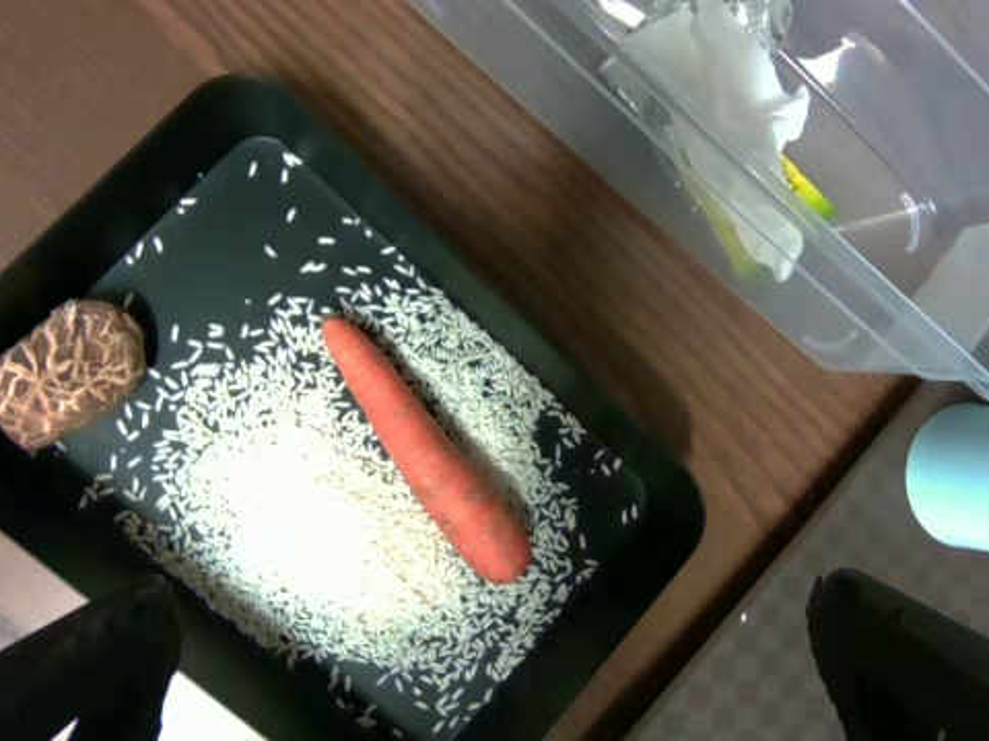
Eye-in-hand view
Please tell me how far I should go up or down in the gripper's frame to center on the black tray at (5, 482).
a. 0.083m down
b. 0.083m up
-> a. 0.083m down
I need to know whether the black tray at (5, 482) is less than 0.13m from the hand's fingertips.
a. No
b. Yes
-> a. No
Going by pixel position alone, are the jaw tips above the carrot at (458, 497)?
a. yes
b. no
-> b. no
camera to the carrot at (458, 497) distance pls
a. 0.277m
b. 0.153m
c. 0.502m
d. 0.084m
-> a. 0.277m
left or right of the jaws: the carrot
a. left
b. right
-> a. left
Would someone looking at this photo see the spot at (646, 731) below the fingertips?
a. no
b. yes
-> b. yes
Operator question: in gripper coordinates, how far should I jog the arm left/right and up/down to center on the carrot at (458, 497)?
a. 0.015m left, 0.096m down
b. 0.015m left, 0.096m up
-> a. 0.015m left, 0.096m down
